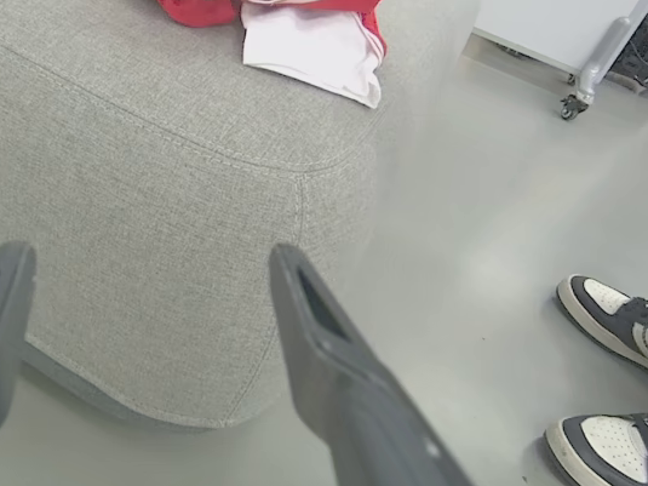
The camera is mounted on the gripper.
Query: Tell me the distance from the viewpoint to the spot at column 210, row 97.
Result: 14.3 inches
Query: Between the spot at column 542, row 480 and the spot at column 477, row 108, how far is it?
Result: 39.9 inches
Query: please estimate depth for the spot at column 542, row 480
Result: 28.1 inches
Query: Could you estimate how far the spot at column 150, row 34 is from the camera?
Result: 14.9 inches
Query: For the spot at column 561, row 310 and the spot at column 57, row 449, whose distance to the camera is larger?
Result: the spot at column 561, row 310
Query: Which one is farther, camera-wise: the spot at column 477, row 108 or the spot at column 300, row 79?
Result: the spot at column 477, row 108
